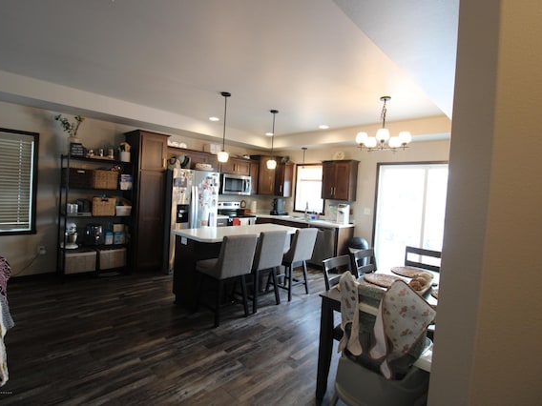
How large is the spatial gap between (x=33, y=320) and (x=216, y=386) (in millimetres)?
2199

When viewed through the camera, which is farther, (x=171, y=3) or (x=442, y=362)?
(x=171, y=3)

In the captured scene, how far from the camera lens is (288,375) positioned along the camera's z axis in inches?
92.1

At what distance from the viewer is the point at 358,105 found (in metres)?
3.96

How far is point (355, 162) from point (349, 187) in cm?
51

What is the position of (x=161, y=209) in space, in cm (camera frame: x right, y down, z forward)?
(-191, 11, 491)

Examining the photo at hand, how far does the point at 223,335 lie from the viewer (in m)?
2.89

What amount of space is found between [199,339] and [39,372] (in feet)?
4.13

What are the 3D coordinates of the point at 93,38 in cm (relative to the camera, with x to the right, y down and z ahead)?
(-159, -147, 251)

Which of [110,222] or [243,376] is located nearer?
[243,376]

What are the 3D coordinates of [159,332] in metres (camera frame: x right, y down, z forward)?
(-1.13, 1.31, 2.87)

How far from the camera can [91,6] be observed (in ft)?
6.70

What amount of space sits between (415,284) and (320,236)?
3625 mm

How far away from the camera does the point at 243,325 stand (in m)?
3.13

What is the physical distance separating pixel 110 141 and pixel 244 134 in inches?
104

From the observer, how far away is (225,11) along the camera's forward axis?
2.05 meters

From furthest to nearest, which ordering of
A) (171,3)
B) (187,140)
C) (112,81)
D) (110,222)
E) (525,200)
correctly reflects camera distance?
1. (187,140)
2. (110,222)
3. (112,81)
4. (171,3)
5. (525,200)

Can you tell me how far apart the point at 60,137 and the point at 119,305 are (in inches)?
107

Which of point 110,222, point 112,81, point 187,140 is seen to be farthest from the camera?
point 187,140

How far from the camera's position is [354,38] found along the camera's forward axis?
7.53ft

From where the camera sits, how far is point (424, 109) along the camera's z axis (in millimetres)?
3979

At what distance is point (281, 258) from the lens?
3675 mm

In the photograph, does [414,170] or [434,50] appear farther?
[414,170]
